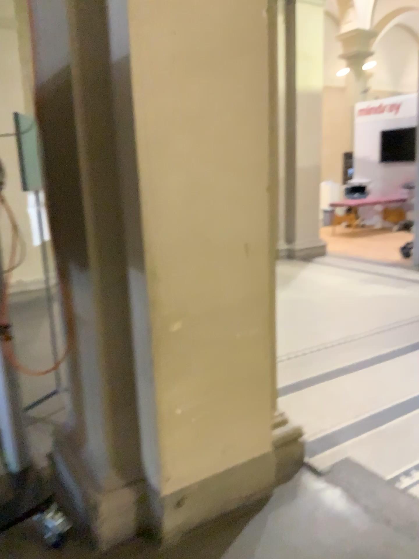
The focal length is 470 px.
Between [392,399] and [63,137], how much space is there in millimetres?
2436

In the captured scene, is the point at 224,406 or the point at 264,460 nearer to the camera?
the point at 224,406

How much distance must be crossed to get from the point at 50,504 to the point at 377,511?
4.62 ft

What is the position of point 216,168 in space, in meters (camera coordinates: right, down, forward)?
(0.03, -0.40, 1.79)

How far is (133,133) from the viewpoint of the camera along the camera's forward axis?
1615 mm

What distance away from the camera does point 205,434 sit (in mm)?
1961

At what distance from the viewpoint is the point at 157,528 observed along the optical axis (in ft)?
6.30

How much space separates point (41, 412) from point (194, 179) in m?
1.48

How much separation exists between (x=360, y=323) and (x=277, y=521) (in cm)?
278

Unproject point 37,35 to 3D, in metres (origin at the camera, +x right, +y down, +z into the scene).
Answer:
(-0.69, -0.96, 1.90)

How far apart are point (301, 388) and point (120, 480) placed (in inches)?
60.5

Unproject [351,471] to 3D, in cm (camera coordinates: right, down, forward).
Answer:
(69, 96, 229)

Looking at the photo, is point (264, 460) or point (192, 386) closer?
point (192, 386)

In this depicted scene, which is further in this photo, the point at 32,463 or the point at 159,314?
the point at 32,463

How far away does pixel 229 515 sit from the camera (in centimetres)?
205

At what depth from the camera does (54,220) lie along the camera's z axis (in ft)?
7.01

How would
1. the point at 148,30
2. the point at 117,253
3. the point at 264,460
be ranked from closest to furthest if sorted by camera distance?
the point at 148,30 → the point at 117,253 → the point at 264,460

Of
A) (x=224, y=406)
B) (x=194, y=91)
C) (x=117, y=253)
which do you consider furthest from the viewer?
(x=224, y=406)

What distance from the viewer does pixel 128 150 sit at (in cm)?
167

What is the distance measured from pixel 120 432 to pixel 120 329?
1.51 feet

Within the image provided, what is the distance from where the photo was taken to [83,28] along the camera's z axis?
1656 millimetres

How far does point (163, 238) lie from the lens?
5.66 ft

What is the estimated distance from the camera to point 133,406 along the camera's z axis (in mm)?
1989
